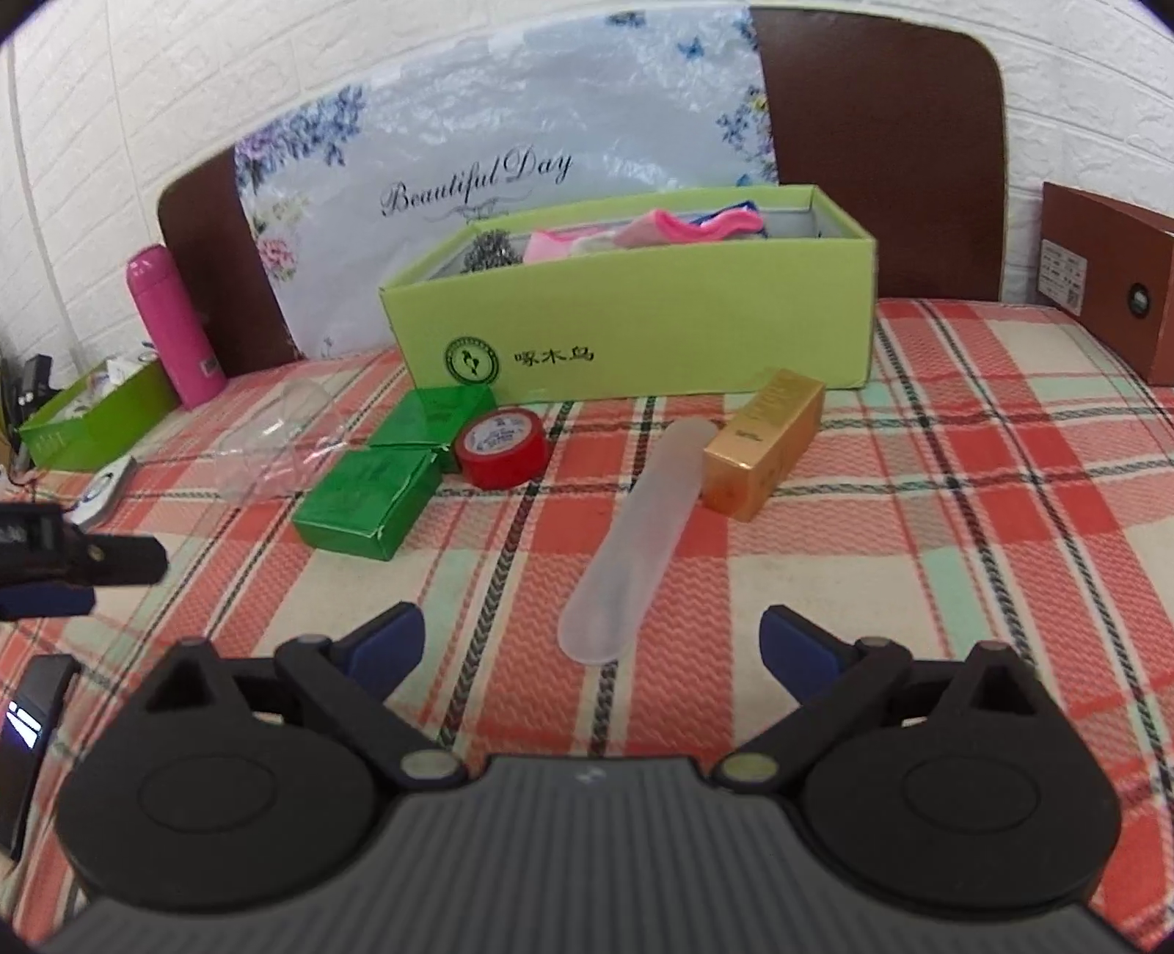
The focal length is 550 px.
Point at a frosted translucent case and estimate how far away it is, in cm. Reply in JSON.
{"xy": [632, 544], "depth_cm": 21.1}
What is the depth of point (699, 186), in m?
0.367
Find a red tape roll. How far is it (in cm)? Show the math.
Location: (503, 448)
Endpoints: (458, 466), (545, 433)
Apparent span = sqrt((545 - 458)^2 + (466 - 433)^2) = 93 px
Physical span: about 4.6 cm
Distance from the camera = focal length * physical span / apparent span = 550 * 4.6 / 93 = 27.2 cm
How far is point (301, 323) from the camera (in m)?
0.492
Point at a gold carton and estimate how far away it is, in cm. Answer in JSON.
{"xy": [767, 441], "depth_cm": 21.8}
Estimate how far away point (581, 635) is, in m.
0.182
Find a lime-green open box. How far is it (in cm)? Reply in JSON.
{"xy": [661, 331], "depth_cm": 28.0}
